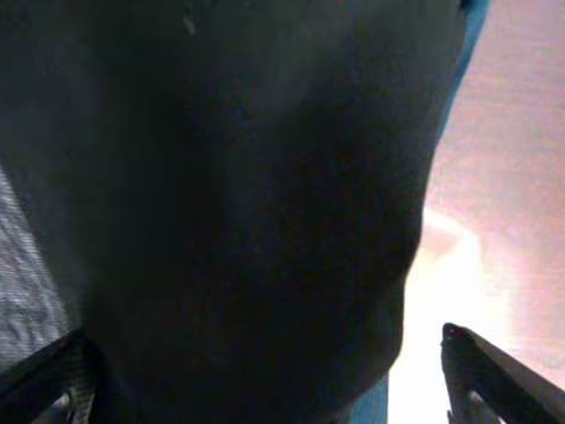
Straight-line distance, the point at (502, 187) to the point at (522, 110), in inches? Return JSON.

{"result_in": 2}

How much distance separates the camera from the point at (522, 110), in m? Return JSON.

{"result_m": 0.22}

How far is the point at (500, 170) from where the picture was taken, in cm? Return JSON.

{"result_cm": 23}

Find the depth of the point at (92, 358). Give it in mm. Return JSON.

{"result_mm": 88}

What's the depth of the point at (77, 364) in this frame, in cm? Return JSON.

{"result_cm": 8}

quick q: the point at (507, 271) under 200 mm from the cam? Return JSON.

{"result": false}

